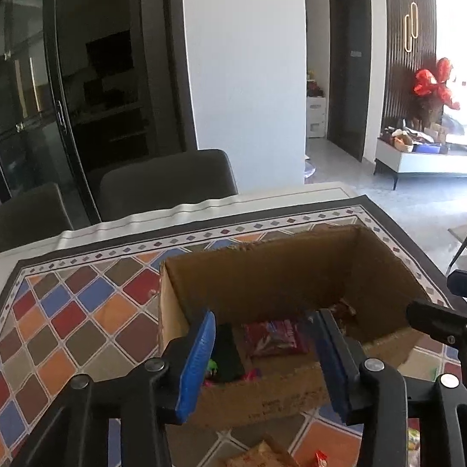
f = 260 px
Prompt: Is the tan packet at (267, 462) down or up from the red snack packet at (272, 336), going by the image?
Response: down

Prompt: quick depth q: does the cardboard box at (287, 277) need to go farther from the cam or closer to the cam to get to the tan packet at (267, 462)?
Response: closer

Prompt: If the red snack packet at (272, 336) were pushed to the tan packet at (267, 462), would it move closer to the viewer or farther from the viewer?
Response: closer

